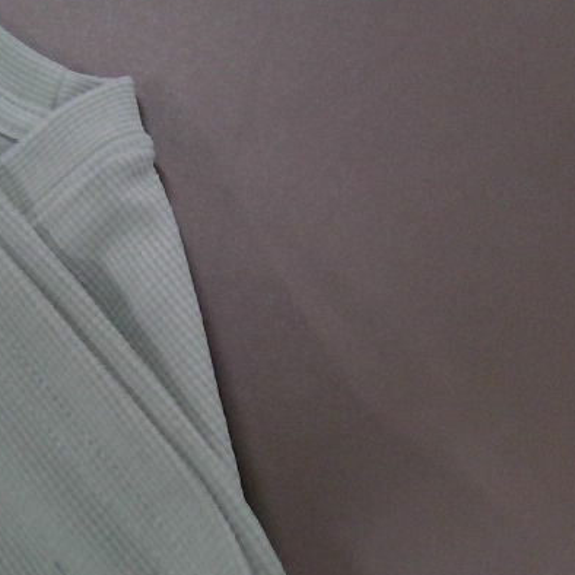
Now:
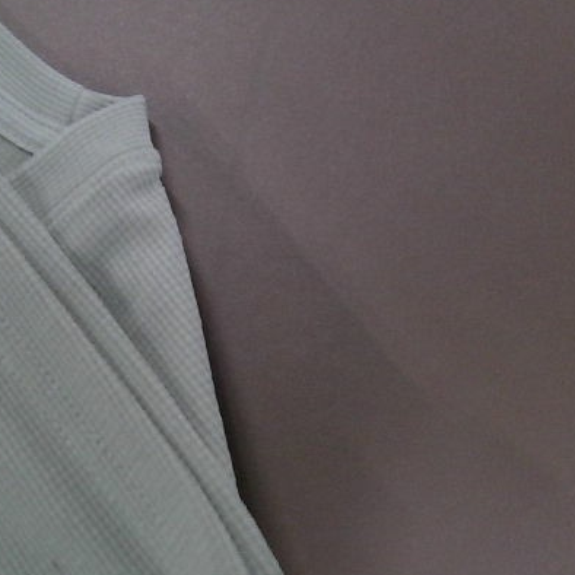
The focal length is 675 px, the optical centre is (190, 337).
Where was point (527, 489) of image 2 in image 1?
[559, 526]
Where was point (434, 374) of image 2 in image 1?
[456, 400]
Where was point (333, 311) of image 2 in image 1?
[346, 332]
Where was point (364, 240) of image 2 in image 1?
[378, 255]
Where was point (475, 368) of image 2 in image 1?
[500, 393]
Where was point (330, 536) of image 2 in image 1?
out of view
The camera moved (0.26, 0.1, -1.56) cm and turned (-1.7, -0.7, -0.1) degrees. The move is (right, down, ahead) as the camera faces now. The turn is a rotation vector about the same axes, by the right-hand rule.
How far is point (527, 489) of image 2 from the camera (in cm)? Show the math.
Same point in image 1: (559, 526)
Lens distortion: small
Corrected for the turn = (559, 526) rotated by (1.7, 0.7, 0.1) degrees = (567, 506)
Shift in x = 567 - 527 = 40 px
Pixels from centre = 567 - 190 = 377 px
Depth = (focal length * move right - pixels from centre * move ahead) / shift = (675 * 0.26 - 377 * (-1.56)) / 40 = (175.5 - (-588.12)) / 40 = 763.62 / 40 = 19.1 cm
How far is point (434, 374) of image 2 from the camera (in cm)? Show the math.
Same point in image 1: (456, 400)
Lens distortion: small
Corrected for the turn = (456, 400) rotated by (1.7, 0.7, 0.1) degrees = (465, 381)
Shift in x = 465 - 434 = 31 px
Pixels from centre = 465 - 190 = 275 px
Depth = (focal length * move right - pixels from centre * move ahead) / shift = (675 * 0.26 - 275 * (-1.56)) / 31 = (175.5 - (-429)) / 31 = 604.5 / 31 = 19.5 cm
